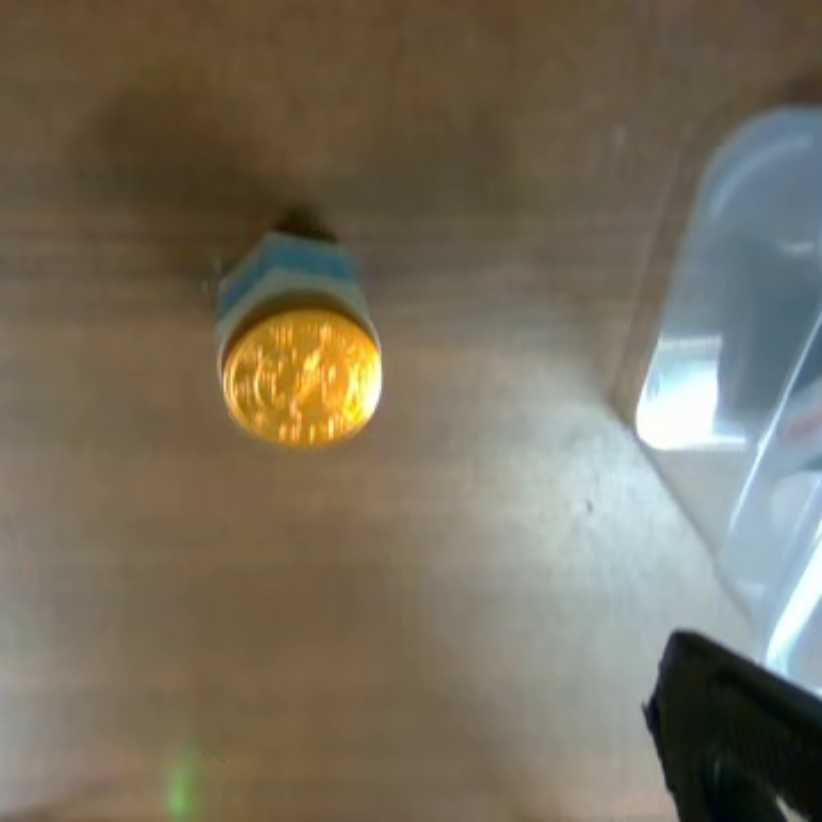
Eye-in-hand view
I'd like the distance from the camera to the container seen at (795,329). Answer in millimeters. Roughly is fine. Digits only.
240
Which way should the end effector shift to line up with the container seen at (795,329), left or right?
right
